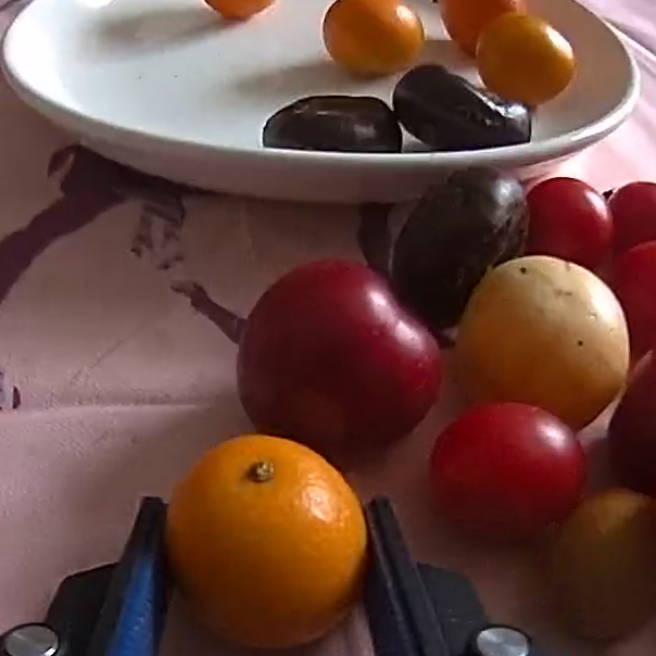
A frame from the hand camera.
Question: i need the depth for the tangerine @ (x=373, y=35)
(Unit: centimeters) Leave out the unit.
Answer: 23

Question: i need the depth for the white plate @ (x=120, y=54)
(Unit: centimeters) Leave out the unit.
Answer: 27

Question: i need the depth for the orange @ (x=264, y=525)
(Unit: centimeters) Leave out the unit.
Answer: 10

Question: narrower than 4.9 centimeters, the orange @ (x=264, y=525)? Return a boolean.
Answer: true

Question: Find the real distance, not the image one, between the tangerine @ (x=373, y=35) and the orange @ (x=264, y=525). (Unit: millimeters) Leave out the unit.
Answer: 204

